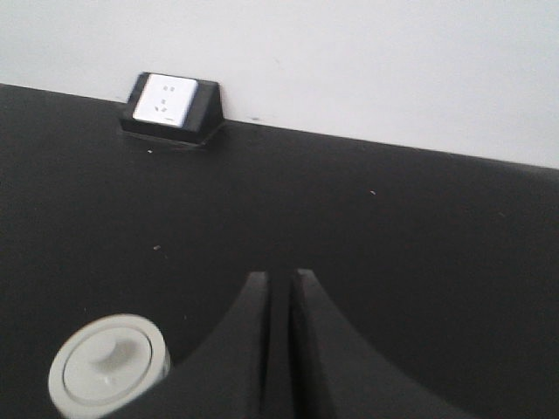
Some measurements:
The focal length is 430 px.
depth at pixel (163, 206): 57 cm
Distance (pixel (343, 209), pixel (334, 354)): 48 cm
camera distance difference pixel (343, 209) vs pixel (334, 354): 47 cm
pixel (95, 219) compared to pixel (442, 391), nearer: pixel (442, 391)
